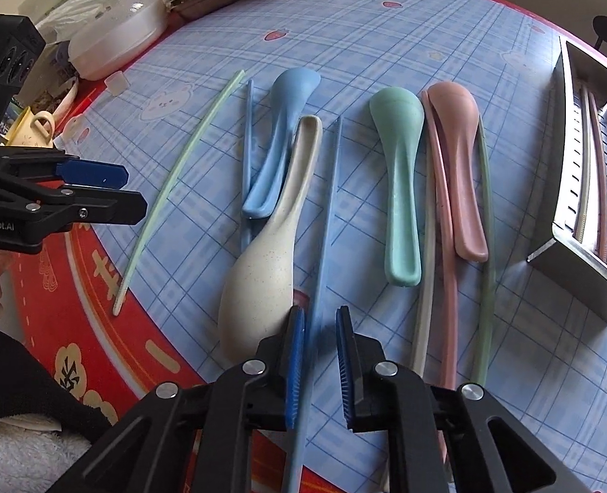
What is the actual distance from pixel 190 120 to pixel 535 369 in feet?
0.977

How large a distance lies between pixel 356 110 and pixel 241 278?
138 mm

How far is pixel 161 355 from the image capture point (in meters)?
0.142

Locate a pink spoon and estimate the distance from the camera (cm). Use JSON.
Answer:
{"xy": [461, 155], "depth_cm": 14.2}

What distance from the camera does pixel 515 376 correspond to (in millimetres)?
101

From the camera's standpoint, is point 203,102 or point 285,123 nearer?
point 285,123

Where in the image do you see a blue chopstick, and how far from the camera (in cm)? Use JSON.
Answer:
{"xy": [325, 231], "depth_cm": 14.8}

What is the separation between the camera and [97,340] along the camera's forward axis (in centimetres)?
15.4

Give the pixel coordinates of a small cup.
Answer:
[35,128]

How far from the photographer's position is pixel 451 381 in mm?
105

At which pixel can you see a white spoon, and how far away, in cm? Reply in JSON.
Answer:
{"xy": [264, 266], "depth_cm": 13.0}

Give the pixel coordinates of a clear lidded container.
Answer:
[117,35]

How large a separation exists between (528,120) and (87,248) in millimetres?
368

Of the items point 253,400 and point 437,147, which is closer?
point 253,400

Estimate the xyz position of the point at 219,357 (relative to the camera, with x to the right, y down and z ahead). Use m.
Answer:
(-0.044, 0.058, 0.136)

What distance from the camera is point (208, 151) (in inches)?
7.58

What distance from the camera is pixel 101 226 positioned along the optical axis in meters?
0.191

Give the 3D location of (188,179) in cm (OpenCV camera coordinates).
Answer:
(-8.2, -4.6, 18.5)

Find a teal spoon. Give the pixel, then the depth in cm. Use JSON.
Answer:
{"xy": [401, 174], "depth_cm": 14.6}

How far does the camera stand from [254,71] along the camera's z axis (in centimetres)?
22.5

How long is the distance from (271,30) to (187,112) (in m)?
0.151

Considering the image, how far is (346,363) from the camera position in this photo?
0.281 feet

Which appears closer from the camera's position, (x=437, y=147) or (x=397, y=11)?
(x=437, y=147)
